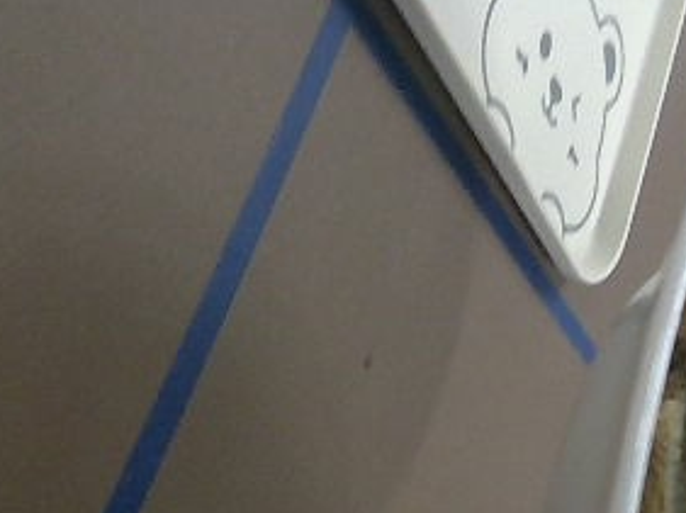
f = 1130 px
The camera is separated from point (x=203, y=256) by 25.4 cm.
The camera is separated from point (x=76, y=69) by 22.1 cm.
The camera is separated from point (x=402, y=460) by 32.9 cm.
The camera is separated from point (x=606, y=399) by 17.2 cm.
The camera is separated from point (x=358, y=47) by 29.7 cm.
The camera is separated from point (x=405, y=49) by 31.6 cm.
